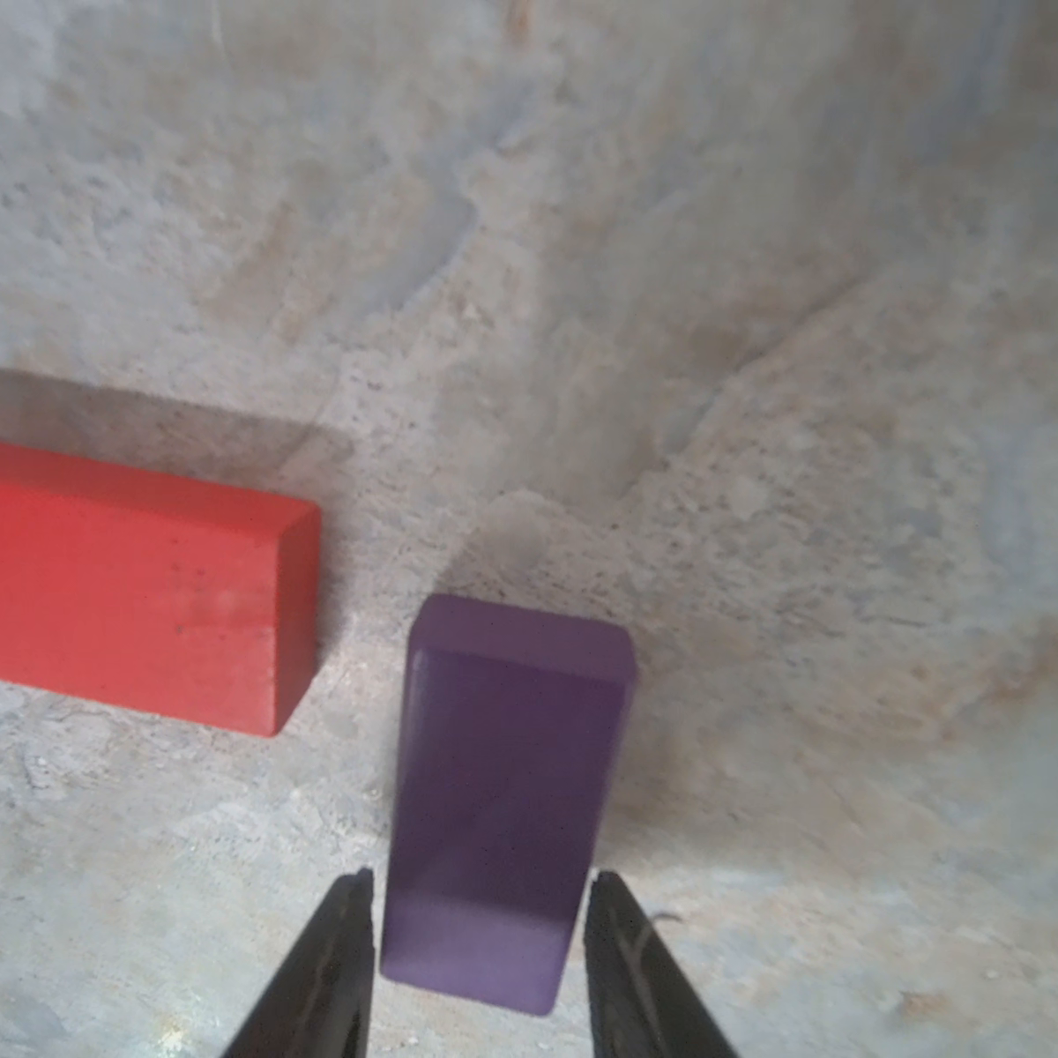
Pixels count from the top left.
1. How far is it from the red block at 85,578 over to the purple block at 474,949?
0.077 metres
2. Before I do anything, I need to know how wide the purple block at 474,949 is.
0.029 metres
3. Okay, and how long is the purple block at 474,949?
0.061 metres
